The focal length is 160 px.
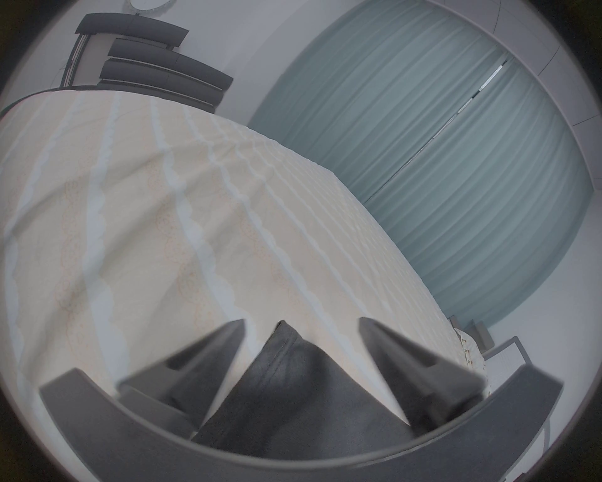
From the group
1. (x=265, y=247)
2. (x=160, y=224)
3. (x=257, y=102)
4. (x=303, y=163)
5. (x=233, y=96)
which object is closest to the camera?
(x=160, y=224)

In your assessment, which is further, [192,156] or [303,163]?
[303,163]

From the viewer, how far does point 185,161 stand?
6.43 inches

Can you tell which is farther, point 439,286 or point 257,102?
point 257,102

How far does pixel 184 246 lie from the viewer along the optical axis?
0.351 feet

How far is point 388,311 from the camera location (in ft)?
0.860

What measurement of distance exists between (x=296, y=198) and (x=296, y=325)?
237 millimetres

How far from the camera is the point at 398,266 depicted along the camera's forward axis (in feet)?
1.844

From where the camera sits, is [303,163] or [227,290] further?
[303,163]

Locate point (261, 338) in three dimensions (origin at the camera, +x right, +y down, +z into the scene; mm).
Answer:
(-27, 68, 103)

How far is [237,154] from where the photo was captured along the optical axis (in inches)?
10.75

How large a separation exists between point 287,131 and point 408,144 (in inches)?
43.82

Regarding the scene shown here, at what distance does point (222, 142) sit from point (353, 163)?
1212mm

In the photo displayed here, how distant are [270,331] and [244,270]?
0.054m

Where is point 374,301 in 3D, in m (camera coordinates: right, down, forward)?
(0.126, 0.101, 0.252)

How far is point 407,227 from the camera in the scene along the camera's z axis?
1127 mm

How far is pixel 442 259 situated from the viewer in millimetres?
1033

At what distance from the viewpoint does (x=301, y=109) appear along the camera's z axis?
1.321m

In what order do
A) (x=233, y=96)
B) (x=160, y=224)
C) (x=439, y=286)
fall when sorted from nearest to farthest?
(x=160, y=224) < (x=439, y=286) < (x=233, y=96)

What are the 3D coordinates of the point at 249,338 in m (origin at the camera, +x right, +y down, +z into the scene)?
(-0.034, 0.066, 0.098)

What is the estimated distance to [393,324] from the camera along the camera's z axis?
0.243m

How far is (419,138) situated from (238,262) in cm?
148.4

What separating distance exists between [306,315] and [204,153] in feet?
0.834
